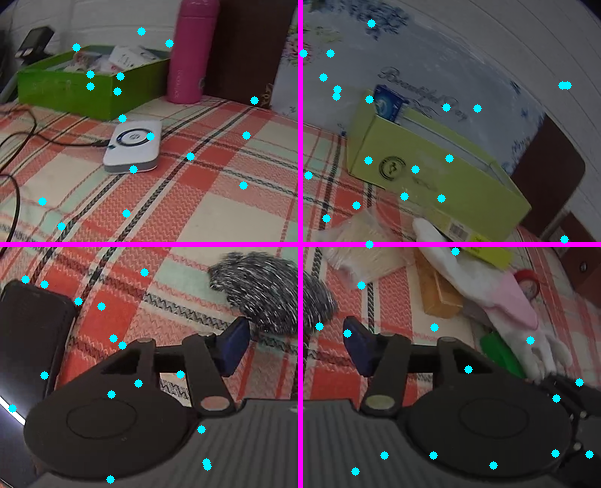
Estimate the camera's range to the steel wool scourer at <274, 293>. From where the picture was taken, the steel wool scourer at <274, 293> is about 0.160 m away.
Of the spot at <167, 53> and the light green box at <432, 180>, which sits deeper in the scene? Comparing how far the spot at <167, 53> and the light green box at <432, 180> are from the camera, the farther is the spot at <167, 53>.
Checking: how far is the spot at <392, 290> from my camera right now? In this image, the depth of the spot at <392, 290> is roughly 0.241 m.
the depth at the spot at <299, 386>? The photo places the spot at <299, 386> at a depth of 0.160 m.
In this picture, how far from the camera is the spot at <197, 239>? Along the camera's viewing axis, the spot at <197, 239> is 0.211 m out.
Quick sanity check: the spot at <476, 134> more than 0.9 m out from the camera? No
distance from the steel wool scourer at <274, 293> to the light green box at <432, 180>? The vector from the steel wool scourer at <274, 293> to the light green box at <432, 180> has a length of 0.273 m.
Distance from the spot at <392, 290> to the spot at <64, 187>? Taking depth into account, the spot at <64, 187> and the spot at <392, 290> are 0.330 m apart.
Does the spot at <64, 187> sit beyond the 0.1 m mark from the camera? Yes
